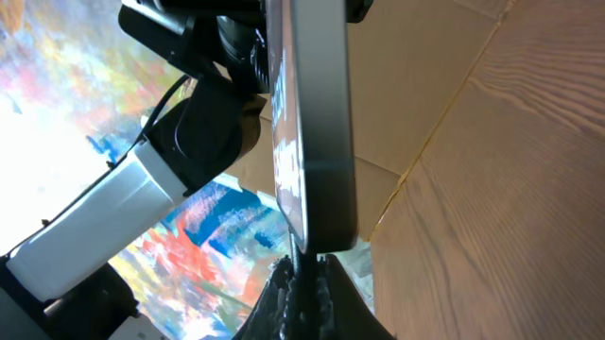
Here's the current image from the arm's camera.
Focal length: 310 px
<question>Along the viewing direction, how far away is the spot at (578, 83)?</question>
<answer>34.0 cm.</answer>
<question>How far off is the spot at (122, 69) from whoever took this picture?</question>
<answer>About 81.1 cm from the camera.</answer>
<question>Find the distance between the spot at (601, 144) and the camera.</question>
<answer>About 28.0 cm.</answer>
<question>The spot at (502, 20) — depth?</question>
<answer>Depth: 59.6 cm.</answer>
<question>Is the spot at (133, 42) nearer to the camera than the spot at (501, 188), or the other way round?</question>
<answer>The spot at (501, 188) is the nearer one.</answer>
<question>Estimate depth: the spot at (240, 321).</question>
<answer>It's roughly 110.0 cm from the lens.</answer>
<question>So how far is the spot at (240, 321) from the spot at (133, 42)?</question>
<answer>My estimate is 95.6 cm.</answer>
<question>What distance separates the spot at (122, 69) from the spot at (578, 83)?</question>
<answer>Roughly 93.0 cm in a straight line.</answer>
